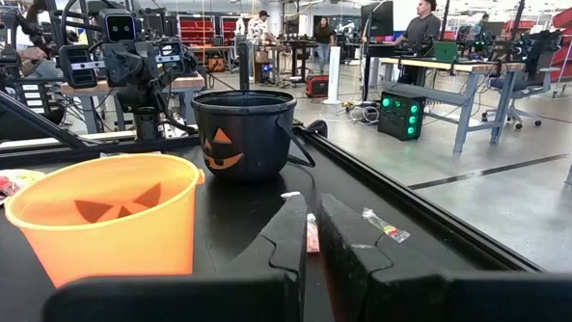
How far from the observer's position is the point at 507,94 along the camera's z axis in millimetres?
2831

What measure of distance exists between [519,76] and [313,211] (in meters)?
3.23

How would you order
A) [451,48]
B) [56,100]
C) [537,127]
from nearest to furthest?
1. [56,100]
2. [451,48]
3. [537,127]

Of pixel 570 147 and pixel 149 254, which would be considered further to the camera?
pixel 570 147

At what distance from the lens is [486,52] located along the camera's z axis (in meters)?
2.44

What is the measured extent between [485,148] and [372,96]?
166.2cm

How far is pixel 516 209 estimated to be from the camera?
205.9 centimetres

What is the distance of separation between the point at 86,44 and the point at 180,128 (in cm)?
29.1

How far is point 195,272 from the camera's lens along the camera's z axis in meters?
0.33

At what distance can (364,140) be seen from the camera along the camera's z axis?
3.36 m

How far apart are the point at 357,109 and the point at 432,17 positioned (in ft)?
4.59

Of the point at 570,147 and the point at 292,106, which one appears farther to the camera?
the point at 570,147

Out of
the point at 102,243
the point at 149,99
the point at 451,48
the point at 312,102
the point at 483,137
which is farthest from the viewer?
the point at 312,102

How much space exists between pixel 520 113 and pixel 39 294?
442.8cm

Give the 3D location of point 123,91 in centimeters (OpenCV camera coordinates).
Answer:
(-33.4, -14.4, 63.7)

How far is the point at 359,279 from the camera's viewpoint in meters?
0.07

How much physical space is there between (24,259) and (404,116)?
3.32m

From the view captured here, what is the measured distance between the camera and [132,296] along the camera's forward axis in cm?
3.4

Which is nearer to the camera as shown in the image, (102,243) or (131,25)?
(102,243)

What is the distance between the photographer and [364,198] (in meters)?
0.48

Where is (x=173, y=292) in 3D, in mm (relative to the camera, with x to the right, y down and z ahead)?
(-12, 15, 34)

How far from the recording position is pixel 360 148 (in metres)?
3.11

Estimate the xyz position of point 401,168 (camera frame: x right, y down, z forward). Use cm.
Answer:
(98.4, 6.1, 268.0)
